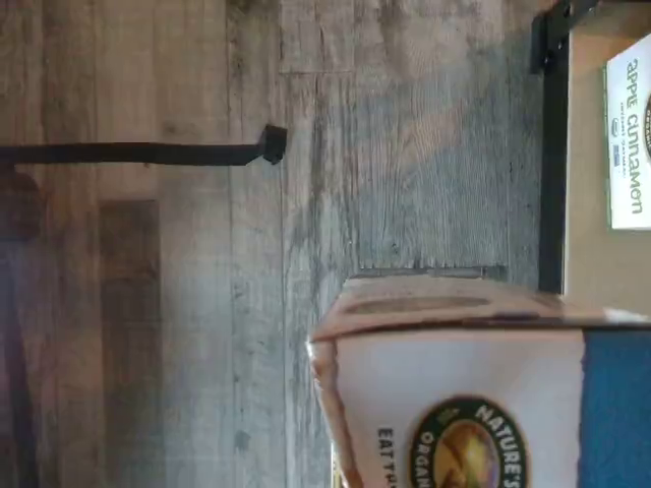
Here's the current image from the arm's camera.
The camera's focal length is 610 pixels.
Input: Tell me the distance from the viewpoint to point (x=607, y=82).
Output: 17.8 inches.
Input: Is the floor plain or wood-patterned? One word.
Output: Wood-patterned
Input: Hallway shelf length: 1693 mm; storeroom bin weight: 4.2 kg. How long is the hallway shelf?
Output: The hallway shelf is 1693 mm long.
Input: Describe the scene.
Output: The camera looks down at a floor with a grey and brown wood-plank look. A cardboard food box is close to the camera at the lower right, and another box rests on a tan surface at the right edge. A thin black bar reaches in from the left.
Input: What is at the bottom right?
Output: A white and blue box
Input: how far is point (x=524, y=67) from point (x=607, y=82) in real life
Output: 4.2 inches.
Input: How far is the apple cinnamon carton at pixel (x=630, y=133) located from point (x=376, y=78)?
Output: 8.8 inches.
